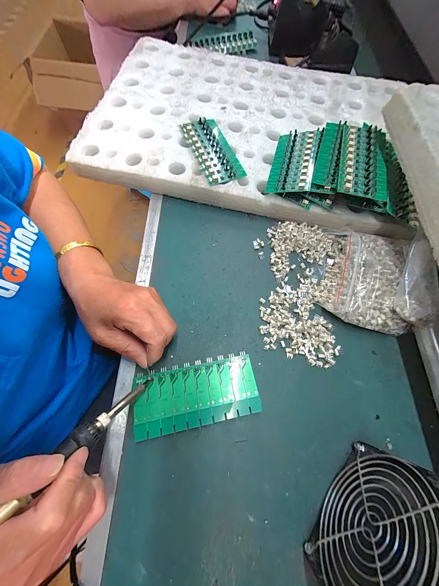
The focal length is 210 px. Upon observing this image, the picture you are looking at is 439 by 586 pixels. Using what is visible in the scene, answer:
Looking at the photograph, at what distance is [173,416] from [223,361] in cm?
8.0

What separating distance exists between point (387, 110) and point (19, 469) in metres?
0.556

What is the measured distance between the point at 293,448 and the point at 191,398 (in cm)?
12.6

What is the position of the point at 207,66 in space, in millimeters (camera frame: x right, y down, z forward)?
(-24, -457, 426)

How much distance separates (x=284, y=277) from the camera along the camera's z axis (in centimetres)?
30.7

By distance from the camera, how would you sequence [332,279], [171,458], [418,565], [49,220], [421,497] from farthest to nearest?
[332,279] > [49,220] > [171,458] > [421,497] > [418,565]

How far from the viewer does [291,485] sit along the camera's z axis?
0.223 meters

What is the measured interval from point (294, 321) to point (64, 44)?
214.6 cm

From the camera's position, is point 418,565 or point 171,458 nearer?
point 418,565

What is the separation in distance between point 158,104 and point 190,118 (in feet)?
0.219

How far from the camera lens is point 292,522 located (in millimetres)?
211

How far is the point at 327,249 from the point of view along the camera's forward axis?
1.061 feet

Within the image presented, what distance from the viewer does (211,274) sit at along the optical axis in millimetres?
308

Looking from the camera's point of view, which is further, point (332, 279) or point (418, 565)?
point (332, 279)

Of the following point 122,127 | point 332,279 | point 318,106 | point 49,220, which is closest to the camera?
point 49,220

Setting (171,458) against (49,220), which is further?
(49,220)

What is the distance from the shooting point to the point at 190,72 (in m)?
0.417

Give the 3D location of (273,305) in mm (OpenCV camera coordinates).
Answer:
(74, 17, 290)

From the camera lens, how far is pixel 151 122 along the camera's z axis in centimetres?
36.4

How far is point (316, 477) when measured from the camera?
225 millimetres

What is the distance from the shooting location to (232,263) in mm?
314

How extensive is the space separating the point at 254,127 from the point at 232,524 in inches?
21.70

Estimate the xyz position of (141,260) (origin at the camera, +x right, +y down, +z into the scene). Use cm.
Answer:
(-11.3, -4.7, 30.7)
